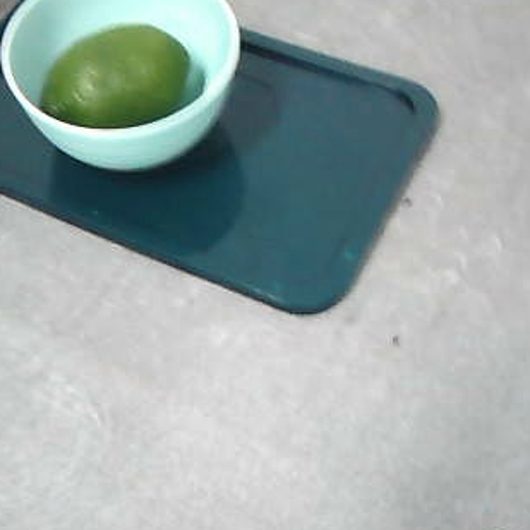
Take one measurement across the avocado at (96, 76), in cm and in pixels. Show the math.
Real size ≈ 7.1 cm
Endpoints: (47, 76), (187, 76)
Size in the image = 187 − 47 = 140 px
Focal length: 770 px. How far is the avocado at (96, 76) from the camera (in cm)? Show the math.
Depth = focal length × real size / size in the image = 770 × 7.1 / 140 = 39.0 cm
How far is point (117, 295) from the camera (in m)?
0.40
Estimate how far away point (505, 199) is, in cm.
41.0
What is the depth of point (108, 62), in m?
0.39
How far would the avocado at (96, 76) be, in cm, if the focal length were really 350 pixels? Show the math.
Depth = focal length × real size / size in the image = 350 × 7.1 / 140 = 17.8 cm
